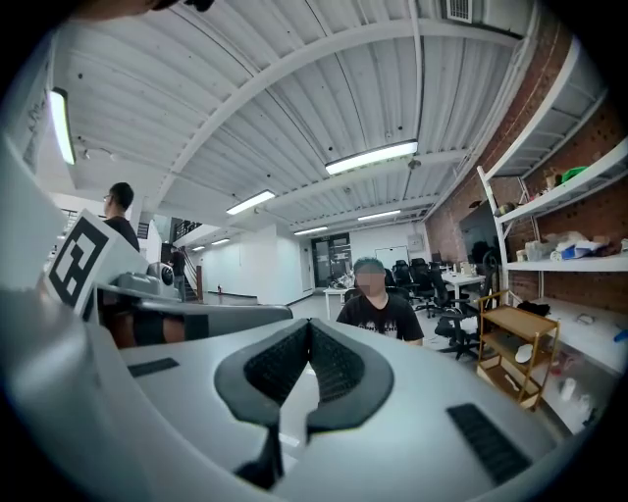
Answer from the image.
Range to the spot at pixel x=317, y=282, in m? The camera is 5.156 meters from the spot at pixel x=317, y=282.
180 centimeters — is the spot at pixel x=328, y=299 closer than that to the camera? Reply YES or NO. NO
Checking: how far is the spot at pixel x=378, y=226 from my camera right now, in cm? Close to 476.1 centimeters.
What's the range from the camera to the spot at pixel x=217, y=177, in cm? Somewhere near 225.5 centimeters.
